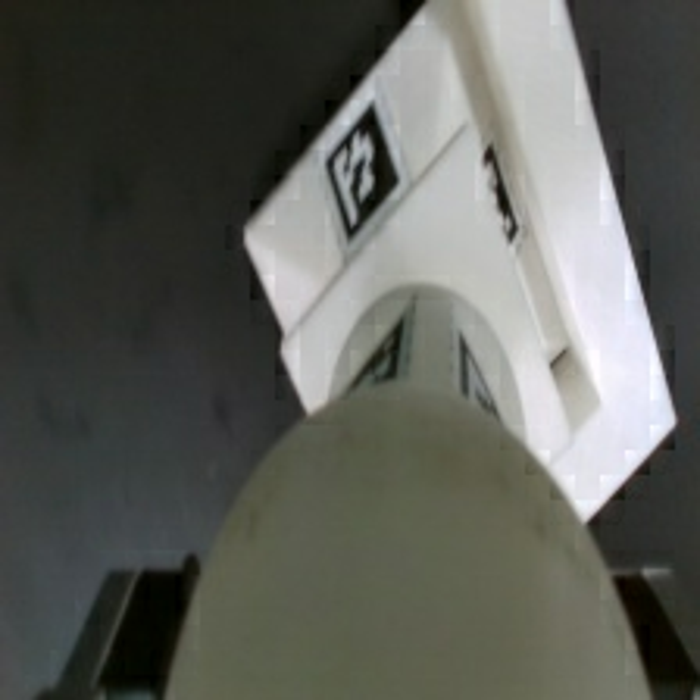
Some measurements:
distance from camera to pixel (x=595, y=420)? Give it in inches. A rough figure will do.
About 7 in
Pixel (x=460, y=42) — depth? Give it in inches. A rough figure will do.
About 6 in
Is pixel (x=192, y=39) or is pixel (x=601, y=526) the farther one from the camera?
Pixel (x=601, y=526)
